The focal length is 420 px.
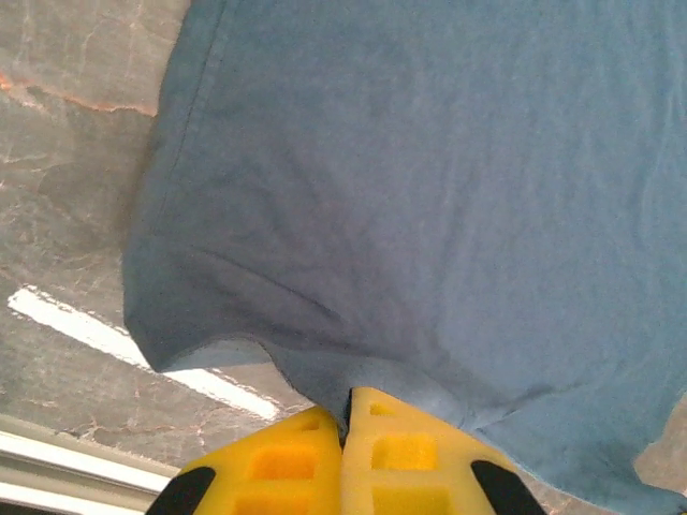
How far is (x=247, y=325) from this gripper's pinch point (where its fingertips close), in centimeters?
13.1

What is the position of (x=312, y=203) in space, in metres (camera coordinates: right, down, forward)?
(-0.013, -0.029, 0.223)

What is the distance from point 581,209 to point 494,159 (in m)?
0.105

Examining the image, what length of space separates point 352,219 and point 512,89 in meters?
0.137

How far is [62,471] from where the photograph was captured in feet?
0.664

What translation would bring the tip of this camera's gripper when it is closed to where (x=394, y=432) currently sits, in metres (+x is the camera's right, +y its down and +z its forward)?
(0.009, -0.004, -0.021)

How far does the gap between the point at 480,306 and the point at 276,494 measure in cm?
26.2

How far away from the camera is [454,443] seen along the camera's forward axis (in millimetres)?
69

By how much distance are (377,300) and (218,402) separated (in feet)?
0.354

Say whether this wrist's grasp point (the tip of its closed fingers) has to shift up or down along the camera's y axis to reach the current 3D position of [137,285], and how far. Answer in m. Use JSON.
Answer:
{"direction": "up", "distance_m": 0.022}

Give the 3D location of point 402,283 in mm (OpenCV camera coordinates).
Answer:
(39, 16, 261)

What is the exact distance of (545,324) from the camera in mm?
337

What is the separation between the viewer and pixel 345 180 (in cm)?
22.8

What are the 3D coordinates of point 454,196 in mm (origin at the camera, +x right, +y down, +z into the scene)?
(73, -39, 265)

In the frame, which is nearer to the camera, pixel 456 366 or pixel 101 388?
pixel 101 388

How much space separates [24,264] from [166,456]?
0.125 m

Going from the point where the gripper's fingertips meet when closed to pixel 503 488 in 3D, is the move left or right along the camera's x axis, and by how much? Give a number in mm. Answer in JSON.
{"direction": "right", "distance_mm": 21}

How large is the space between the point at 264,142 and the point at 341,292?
0.093 meters

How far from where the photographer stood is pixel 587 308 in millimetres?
360

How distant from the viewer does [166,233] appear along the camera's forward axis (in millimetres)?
194

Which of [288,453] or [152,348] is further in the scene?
[152,348]

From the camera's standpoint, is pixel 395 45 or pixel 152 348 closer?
pixel 152 348

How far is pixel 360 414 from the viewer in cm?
8.1

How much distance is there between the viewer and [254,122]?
201 mm

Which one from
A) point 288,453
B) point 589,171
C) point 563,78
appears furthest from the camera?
point 589,171

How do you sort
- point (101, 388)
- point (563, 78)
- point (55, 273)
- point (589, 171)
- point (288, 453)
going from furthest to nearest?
1. point (589, 171)
2. point (563, 78)
3. point (101, 388)
4. point (55, 273)
5. point (288, 453)

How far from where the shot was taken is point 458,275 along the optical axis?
0.923 feet
